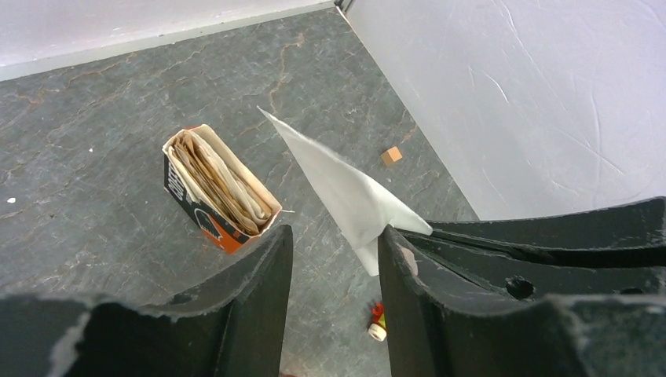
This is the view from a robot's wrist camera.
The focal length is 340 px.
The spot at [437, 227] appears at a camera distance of 15.9 cm.
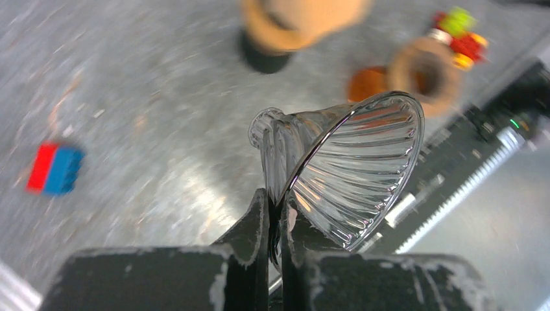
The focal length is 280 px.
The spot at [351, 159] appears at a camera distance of 18.2 cm.
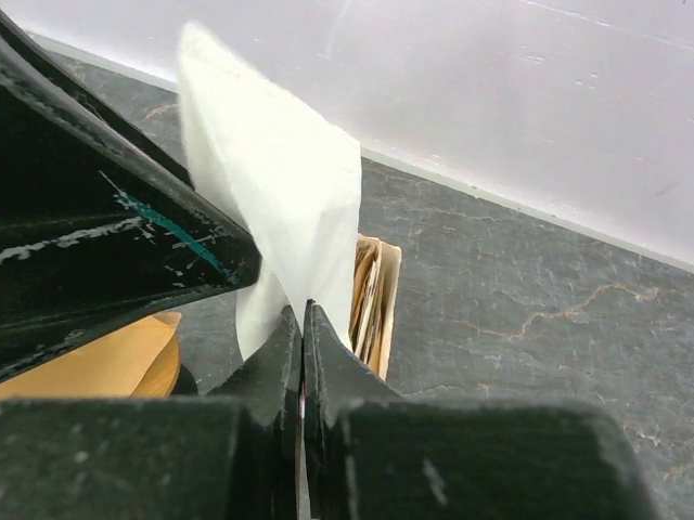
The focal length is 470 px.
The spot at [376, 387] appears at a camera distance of 8.4 cm.
